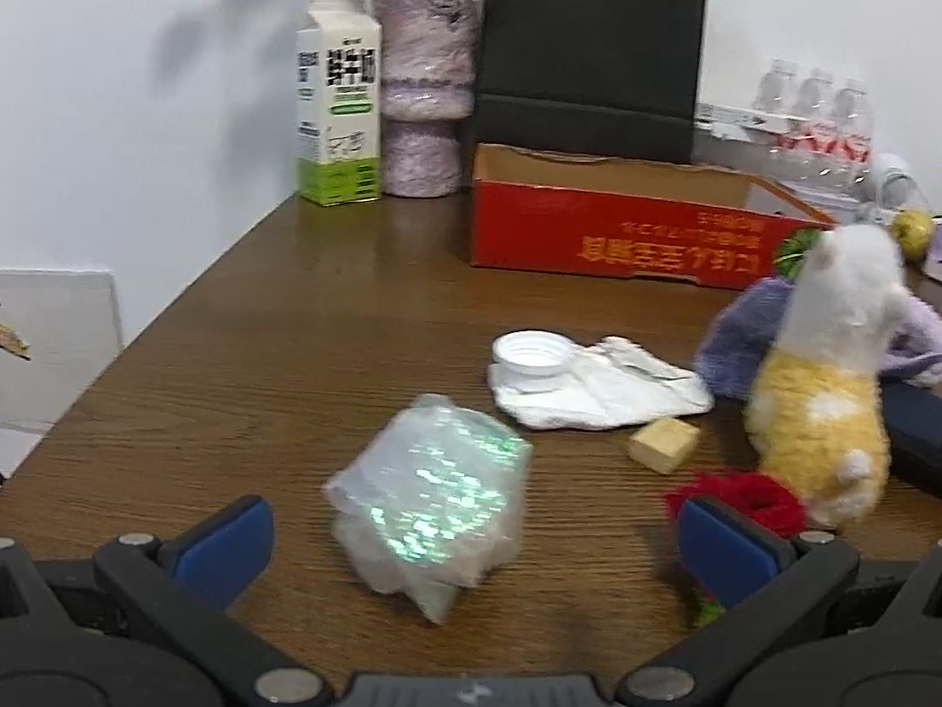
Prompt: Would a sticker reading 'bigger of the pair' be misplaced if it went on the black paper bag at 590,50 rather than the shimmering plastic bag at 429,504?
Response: no

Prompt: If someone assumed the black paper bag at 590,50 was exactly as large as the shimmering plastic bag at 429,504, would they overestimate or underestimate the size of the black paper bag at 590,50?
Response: underestimate

